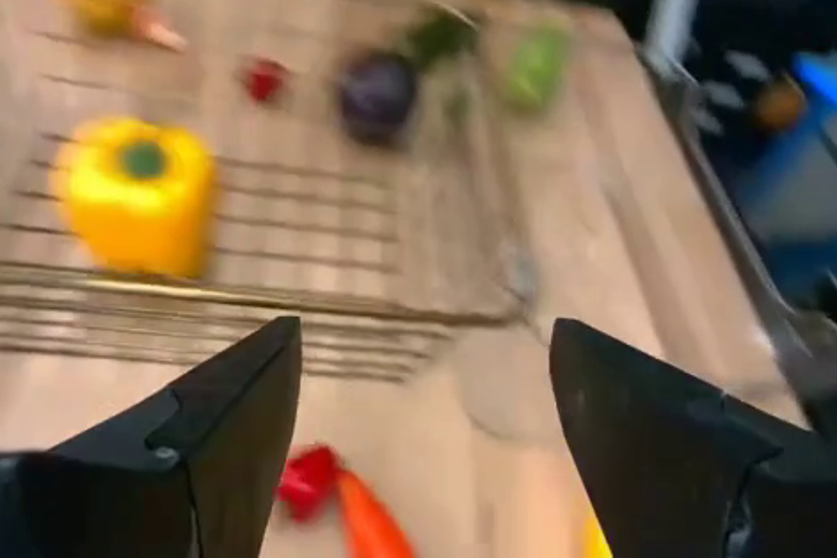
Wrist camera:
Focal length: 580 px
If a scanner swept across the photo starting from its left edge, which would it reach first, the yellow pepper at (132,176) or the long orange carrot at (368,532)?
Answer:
the yellow pepper
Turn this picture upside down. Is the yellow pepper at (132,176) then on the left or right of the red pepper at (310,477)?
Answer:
right
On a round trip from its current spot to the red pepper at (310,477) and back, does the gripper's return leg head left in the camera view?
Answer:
no
